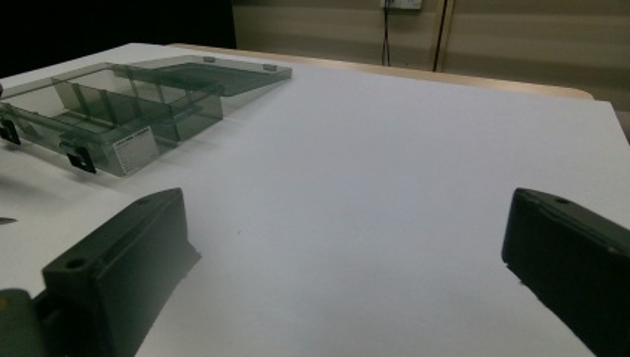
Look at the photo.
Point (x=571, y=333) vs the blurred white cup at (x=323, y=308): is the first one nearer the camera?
Not visible.
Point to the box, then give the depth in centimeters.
(x=127, y=104), 31 centimeters
